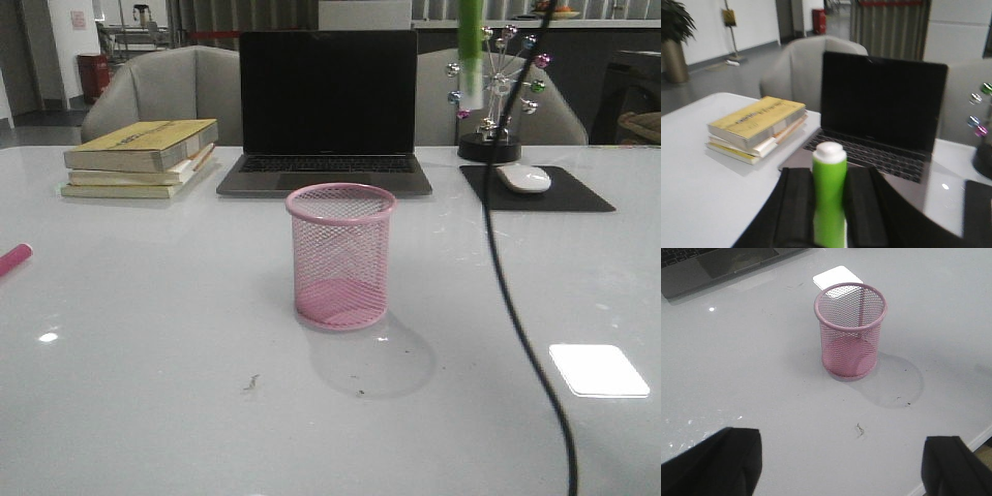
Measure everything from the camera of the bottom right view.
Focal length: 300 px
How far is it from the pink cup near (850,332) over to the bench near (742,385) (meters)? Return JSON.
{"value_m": 0.176}
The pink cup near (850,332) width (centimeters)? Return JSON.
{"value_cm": 7.2}
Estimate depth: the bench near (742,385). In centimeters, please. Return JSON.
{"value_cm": 41.6}
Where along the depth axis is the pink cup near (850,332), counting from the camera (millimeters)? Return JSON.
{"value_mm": 342}
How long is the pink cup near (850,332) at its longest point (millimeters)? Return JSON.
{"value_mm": 130}
